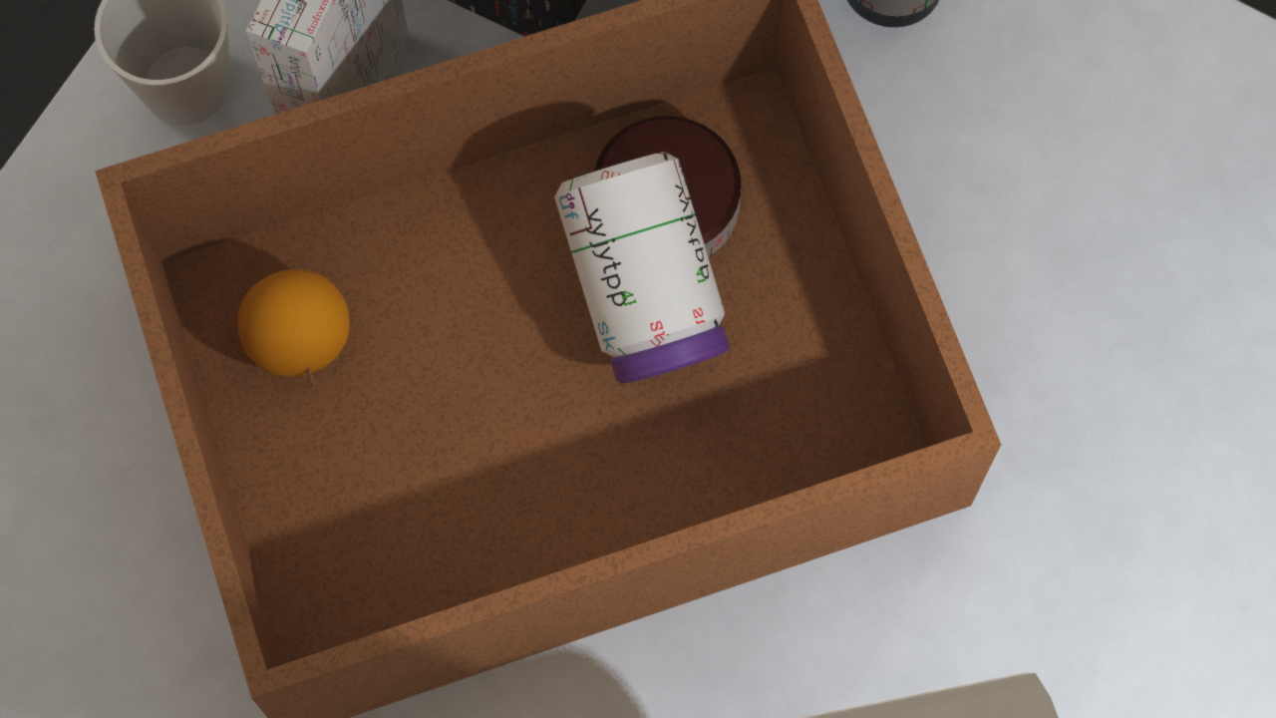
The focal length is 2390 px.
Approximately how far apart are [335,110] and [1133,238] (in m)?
0.468

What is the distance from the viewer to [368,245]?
54.69 inches

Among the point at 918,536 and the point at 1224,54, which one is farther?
the point at 1224,54

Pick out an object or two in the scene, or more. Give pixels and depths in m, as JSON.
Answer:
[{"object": "box", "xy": [324, 47], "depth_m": 1.279}, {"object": "cup", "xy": [168, 53], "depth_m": 1.428}]

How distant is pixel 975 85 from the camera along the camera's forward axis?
4.674ft

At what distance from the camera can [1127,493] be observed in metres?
1.344

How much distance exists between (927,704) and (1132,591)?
0.706 meters

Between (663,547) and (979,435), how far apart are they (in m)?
0.173

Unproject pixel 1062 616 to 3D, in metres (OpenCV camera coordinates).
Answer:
(0.234, 0.142, 1.321)

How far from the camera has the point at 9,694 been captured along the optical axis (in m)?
1.308

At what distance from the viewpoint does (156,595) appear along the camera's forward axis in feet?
4.349

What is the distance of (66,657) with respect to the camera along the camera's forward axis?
1315 millimetres

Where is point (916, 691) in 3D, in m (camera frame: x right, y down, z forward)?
(0.152, 0.182, 1.308)

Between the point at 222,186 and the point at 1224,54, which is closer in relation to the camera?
the point at 222,186

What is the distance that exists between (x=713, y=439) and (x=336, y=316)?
0.728 feet

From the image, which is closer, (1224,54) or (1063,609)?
(1063,609)

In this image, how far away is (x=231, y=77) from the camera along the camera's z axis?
1.427 meters

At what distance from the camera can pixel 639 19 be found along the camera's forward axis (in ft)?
4.284
